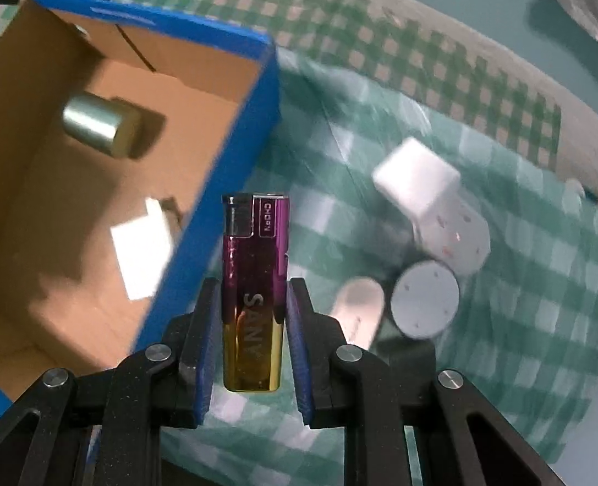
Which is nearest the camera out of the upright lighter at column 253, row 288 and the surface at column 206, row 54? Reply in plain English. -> Looking at the upright lighter at column 253, row 288 and the surface at column 206, row 54, what sits nearer the lens is the upright lighter at column 253, row 288.
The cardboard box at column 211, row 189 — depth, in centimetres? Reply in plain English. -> The distance from the camera to the cardboard box at column 211, row 189 is 17.2 centimetres.
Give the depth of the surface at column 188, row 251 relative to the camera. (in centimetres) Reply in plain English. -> The surface at column 188, row 251 lies at roughly 18.3 centimetres from the camera.
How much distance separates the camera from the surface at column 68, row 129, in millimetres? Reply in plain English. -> From the lens, the surface at column 68, row 129 is about 224 millimetres away.
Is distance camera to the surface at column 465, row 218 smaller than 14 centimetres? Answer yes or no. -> no
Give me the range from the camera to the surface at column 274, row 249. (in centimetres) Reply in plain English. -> The camera sees the surface at column 274, row 249 at a depth of 11.0 centimetres.
